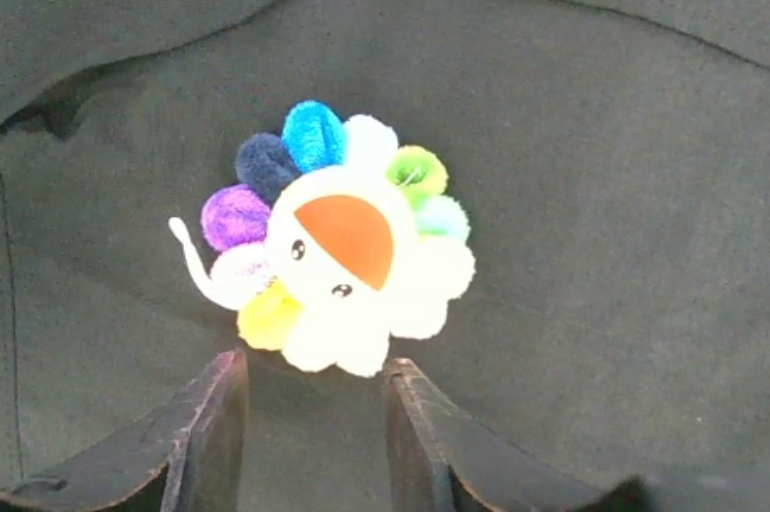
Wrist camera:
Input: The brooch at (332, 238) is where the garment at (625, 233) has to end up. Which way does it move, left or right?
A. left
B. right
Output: A
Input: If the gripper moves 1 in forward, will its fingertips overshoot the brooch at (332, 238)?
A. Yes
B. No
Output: B
